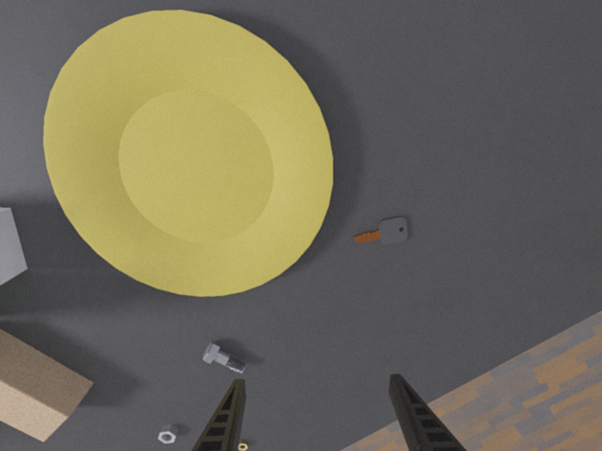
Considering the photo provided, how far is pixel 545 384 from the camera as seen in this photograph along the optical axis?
1.194 meters

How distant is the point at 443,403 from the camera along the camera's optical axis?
1219mm

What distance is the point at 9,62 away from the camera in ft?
0.669

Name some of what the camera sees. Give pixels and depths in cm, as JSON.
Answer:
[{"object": "bolt", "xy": [222, 357], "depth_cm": 28.0}, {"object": "plate", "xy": [188, 153], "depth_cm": 22.3}, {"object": "key", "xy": [386, 231], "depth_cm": 24.8}, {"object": "nut", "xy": [243, 444], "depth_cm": 32.9}, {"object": "box", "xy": [36, 388], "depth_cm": 26.5}]

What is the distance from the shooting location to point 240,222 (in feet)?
0.794

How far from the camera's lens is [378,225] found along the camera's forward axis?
0.817 feet

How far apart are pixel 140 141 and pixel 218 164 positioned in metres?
0.055

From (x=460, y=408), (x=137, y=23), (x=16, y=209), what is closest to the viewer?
(x=137, y=23)

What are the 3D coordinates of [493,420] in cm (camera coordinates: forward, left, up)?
(125.7, -77.3, -78.3)

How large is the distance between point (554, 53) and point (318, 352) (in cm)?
29.1

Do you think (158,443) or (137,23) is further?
(158,443)

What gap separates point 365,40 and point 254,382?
1.001 ft

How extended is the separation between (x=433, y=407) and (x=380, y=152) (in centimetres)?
133.9

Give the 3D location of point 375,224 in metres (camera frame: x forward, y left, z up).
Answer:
(0.249, -0.059, 0.001)

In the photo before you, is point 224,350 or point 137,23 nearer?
point 137,23

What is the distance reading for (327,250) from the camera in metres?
0.256

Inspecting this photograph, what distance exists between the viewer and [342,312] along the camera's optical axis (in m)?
0.279

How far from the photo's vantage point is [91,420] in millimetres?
319
